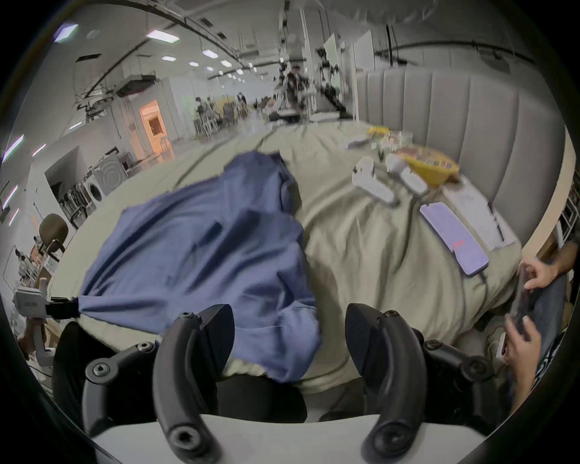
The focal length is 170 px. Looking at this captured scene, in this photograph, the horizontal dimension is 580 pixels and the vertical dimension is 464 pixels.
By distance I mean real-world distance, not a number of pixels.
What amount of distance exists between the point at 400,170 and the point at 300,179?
24.1 centimetres

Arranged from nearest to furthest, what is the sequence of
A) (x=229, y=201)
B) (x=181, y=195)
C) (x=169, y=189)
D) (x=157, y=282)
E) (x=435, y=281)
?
(x=435, y=281) < (x=157, y=282) < (x=229, y=201) < (x=181, y=195) < (x=169, y=189)

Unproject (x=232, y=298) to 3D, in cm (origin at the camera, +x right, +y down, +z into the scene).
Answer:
(-6.4, 7.4, 17.4)

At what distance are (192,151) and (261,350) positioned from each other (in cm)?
114.9

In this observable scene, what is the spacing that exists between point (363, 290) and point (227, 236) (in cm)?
19.0

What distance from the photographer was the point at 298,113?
329.4 cm

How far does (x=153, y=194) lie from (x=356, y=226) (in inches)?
26.34

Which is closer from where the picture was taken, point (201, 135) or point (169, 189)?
point (169, 189)

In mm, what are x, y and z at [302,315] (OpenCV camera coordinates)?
(12, 82, 155)

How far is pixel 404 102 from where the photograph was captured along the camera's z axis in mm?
453

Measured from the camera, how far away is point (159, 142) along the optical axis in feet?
16.137

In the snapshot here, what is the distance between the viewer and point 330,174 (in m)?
0.392

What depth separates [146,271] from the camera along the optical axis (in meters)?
0.239

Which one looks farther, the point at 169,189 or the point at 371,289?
the point at 169,189

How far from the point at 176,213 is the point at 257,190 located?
8.28 inches

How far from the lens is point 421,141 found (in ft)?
1.488

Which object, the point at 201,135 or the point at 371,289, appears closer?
the point at 371,289

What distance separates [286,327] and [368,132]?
0.807 meters

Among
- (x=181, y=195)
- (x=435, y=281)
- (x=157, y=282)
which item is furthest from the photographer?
(x=181, y=195)

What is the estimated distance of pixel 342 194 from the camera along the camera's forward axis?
1.062ft

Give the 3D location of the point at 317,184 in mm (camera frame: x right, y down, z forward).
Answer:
(60, -106, 366)

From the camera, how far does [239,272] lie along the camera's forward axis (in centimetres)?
20.1

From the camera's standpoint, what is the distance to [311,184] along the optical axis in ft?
1.202
